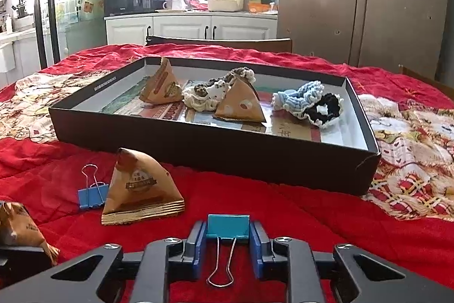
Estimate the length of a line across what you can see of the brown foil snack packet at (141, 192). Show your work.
Physical size ≈ 5.5 cm
Edges: (109, 185), (184, 203)
Size in the image = √((184 - 109)² + (203 - 185)²) = 77 px
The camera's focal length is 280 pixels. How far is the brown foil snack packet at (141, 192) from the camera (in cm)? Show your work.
Depth = focal length × physical size / size in the image = 280 × 5.5 / 77 = 20.0 cm
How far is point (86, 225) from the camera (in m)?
0.176
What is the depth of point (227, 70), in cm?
40.1
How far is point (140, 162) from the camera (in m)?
0.179
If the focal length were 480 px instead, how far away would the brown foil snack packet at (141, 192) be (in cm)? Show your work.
Depth = focal length × physical size / size in the image = 480 × 5.5 / 77 = 34.3 cm
